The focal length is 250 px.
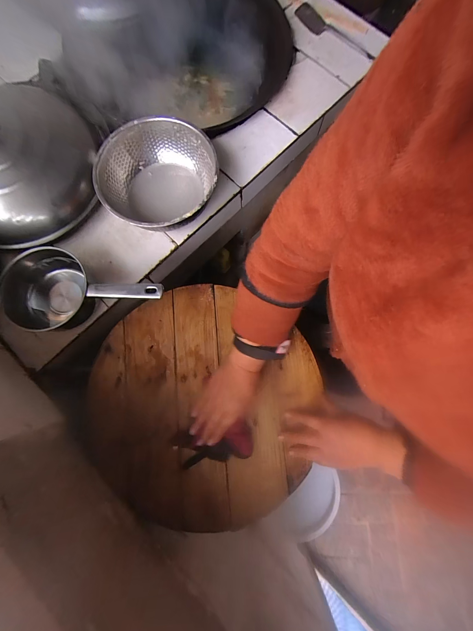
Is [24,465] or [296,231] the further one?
[24,465]

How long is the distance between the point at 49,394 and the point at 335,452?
0.552 metres

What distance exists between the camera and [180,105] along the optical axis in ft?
2.425

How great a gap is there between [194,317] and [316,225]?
332 mm

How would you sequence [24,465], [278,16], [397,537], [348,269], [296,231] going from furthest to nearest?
[397,537], [278,16], [24,465], [296,231], [348,269]

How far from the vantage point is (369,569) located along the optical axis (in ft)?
3.346

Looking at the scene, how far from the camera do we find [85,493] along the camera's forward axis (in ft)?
1.386

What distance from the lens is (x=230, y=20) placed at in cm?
67.0

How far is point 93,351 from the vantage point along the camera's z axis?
1.748 feet

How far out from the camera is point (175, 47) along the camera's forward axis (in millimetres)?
679

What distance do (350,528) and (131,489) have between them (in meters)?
1.067

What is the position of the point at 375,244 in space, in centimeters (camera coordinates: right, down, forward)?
(10.3, -5.3, 18.7)

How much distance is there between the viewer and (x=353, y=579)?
1023 millimetres

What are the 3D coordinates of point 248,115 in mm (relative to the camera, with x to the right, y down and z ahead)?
(28, -479, 608)

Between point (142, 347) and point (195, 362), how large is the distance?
0.112 metres

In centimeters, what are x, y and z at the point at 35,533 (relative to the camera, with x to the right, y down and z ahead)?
(-24.9, 27.0, 31.3)

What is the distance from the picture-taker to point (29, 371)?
50.9 cm

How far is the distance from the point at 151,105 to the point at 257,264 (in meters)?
0.792

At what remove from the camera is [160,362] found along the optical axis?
50.2 centimetres

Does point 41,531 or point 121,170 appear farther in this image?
point 121,170

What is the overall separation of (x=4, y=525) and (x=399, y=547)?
138.7 cm

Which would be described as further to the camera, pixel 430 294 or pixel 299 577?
pixel 299 577

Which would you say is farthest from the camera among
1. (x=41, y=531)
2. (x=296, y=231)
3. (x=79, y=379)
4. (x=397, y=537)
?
(x=397, y=537)
